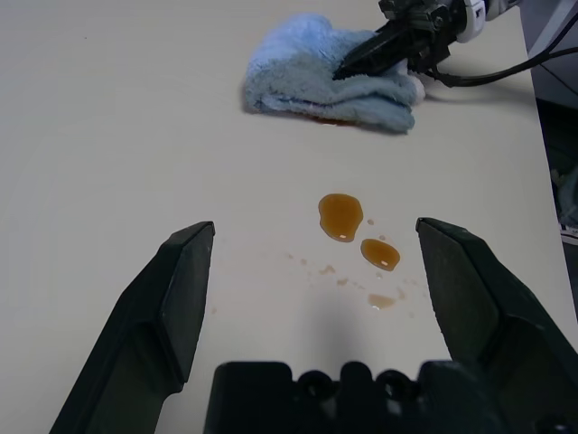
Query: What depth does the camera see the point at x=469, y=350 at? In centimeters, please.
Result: about 8.5 centimeters
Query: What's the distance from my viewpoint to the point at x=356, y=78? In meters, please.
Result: about 0.292 meters
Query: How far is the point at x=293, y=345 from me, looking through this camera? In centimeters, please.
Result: about 17.1 centimeters
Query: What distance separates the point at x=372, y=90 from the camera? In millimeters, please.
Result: about 290 millimeters
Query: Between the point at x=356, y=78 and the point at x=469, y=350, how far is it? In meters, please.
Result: about 0.254 meters
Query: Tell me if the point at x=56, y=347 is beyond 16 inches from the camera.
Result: no
